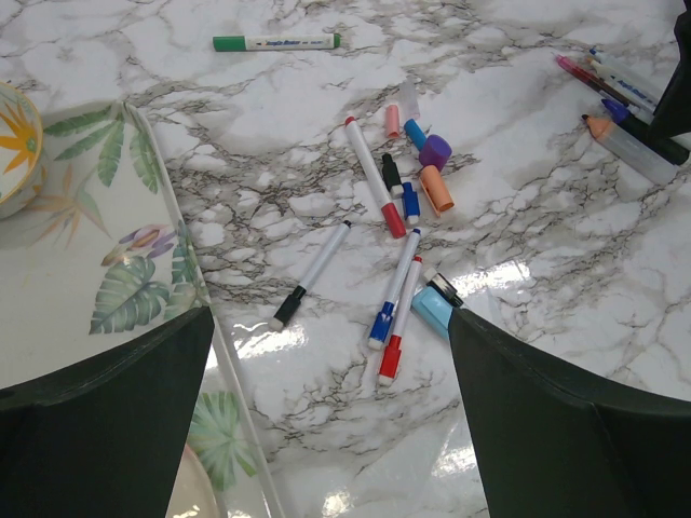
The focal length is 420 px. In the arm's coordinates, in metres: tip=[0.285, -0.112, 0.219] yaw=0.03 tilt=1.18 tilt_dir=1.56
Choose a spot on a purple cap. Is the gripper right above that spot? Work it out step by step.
Purple cap: at (435, 151)
Going straight down, the gripper lands at: (319, 361)
Offset right in the image ≈ 0.098 m
Offset up in the image ≈ 0.176 m
Image right, in the arm's axes = (cos(yaw), sin(yaw)) = (cos(0.03), sin(0.03)) = (1.000, 0.030)
Image up, in the arm's axes = (-sin(yaw), cos(yaw)) = (-0.030, 1.000)
Move = offset right * image right + offset up * image up = 0.098 * (1.000, 0.030) + 0.176 * (-0.030, 1.000) = (0.093, 0.179) m
Goal = tip + move = (0.285, -0.112) + (0.093, 0.179) = (0.378, 0.067) m
Length of the move = sqrt(0.093^2 + 0.179^2) = 0.202 m
Lined up (within 0.02 m)? 0.202 >= 0.02, so no
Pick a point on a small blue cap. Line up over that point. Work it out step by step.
Small blue cap: at (382, 323)
Going straight down, the gripper lands at: (319, 361)
Offset right in the image ≈ 0.051 m
Offset up in the image ≈ 0.029 m
Image right, in the arm's axes = (cos(yaw), sin(yaw)) = (cos(0.03), sin(0.03)) = (1.000, 0.030)
Image up, in the arm's axes = (-sin(yaw), cos(yaw)) = (-0.030, 1.000)
Move = offset right * image right + offset up * image up = 0.051 * (1.000, 0.030) + 0.029 * (-0.030, 1.000) = (0.050, 0.031) m
Goal = tip + move = (0.285, -0.112) + (0.050, 0.031) = (0.335, -0.081) m
Length of the move = sqrt(0.050^2 + 0.031^2) = 0.059 m
Lined up before the move (within 0.02 m)? 0.059 >= 0.02, so no
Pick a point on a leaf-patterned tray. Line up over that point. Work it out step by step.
Leaf-patterned tray: at (99, 267)
Going straight down, the gripper lands at: (319, 361)
Offset right in the image ≈ -0.179 m
Offset up in the image ≈ 0.072 m
Image right, in the arm's axes = (cos(yaw), sin(yaw)) = (cos(0.03), sin(0.03)) = (1.000, 0.030)
Image up, in the arm's axes = (-sin(yaw), cos(yaw)) = (-0.030, 1.000)
Move = offset right * image right + offset up * image up = -0.179 * (1.000, 0.030) + 0.072 * (-0.030, 1.000) = (-0.181, 0.067) m
Goal = tip + move = (0.285, -0.112) + (-0.181, 0.067) = (0.104, -0.045) m
Length of the move = sqrt((-0.181)^2 + 0.067^2) = 0.193 m
Lined up before the move (within 0.02 m)? 0.193 >= 0.02, so no
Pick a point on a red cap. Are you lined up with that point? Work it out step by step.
Red cap: at (392, 216)
Going straight down, the gripper lands at: (319, 361)
Offset right in the image ≈ 0.062 m
Offset up in the image ≈ 0.123 m
Image right, in the arm's axes = (cos(yaw), sin(yaw)) = (cos(0.03), sin(0.03)) = (1.000, 0.030)
Image up, in the arm's axes = (-sin(yaw), cos(yaw)) = (-0.030, 1.000)
Move = offset right * image right + offset up * image up = 0.062 * (1.000, 0.030) + 0.123 * (-0.030, 1.000) = (0.058, 0.125) m
Goal = tip + move = (0.285, -0.112) + (0.058, 0.125) = (0.343, 0.013) m
Length of the move = sqrt(0.058^2 + 0.125^2) = 0.138 m
Lined up (within 0.02 m)? 0.138 >= 0.02, so no
